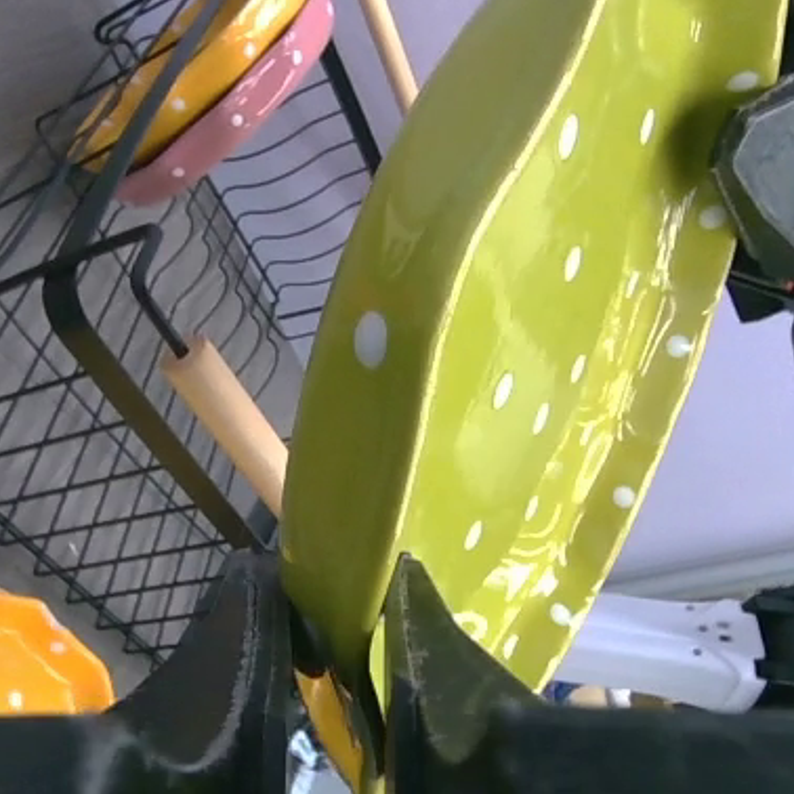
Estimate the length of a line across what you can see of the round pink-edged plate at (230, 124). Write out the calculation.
True size ≈ 15.2 cm
Opposite edges: (140, 205), (332, 11)
Apparent size = √((332 − 140)² + (205 − 11)²) = 273 px
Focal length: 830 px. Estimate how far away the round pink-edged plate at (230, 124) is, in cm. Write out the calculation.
Distance from the camera = focal length × true size ÷ apparent size = 830 × 15.2 ÷ 273 = 46.2 cm
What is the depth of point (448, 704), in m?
0.079
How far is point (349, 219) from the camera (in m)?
0.728
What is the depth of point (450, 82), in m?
0.114
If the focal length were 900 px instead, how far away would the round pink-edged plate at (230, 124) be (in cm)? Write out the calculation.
Distance from the camera = focal length × true size ÷ apparent size = 900 × 15.2 ÷ 273 = 50.1 cm
